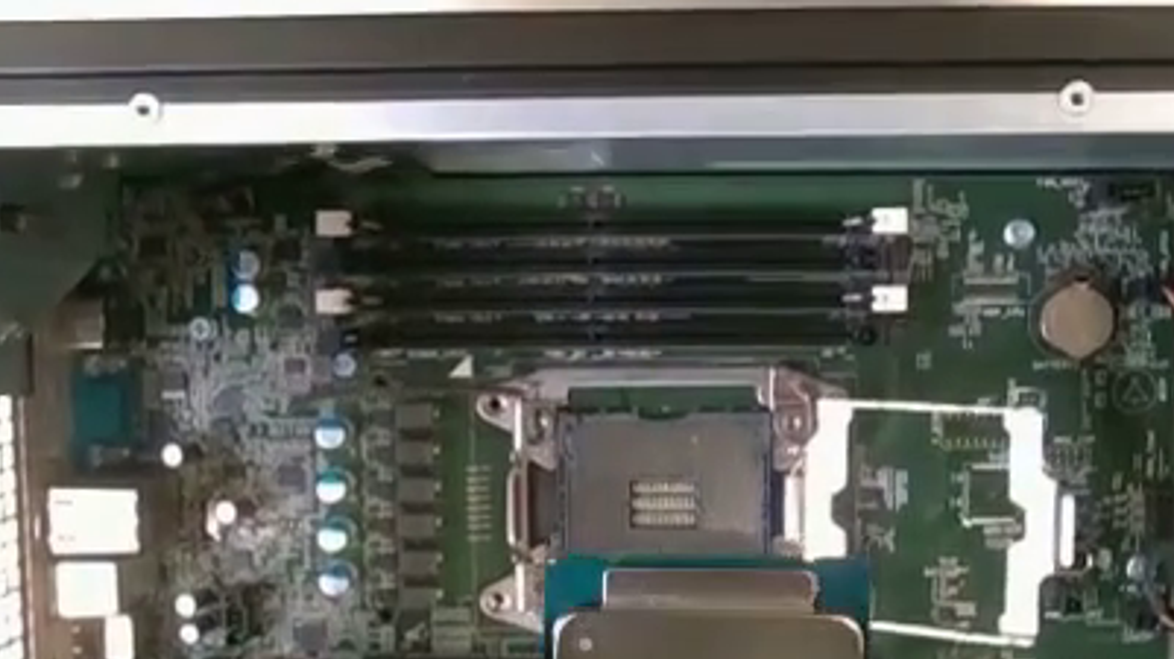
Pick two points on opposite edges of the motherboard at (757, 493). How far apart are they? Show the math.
True span ≈ 28.3 cm
Opposite edges: (140, 486), (1165, 498)
Apparent span = √((1165 − 140)² + (498 − 486)²) = 1025 px
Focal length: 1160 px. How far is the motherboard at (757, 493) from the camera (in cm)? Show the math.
Distance = focal length × true span / apparent span = 1160 × 28.3 / 1025 = 32.0 cm
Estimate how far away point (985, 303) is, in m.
0.32
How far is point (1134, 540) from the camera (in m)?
0.33
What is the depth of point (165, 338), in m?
0.32
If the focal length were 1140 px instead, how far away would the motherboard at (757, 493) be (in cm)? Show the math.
Distance = focal length × true span / apparent span = 1140 × 28.3 / 1025 = 31.5 cm
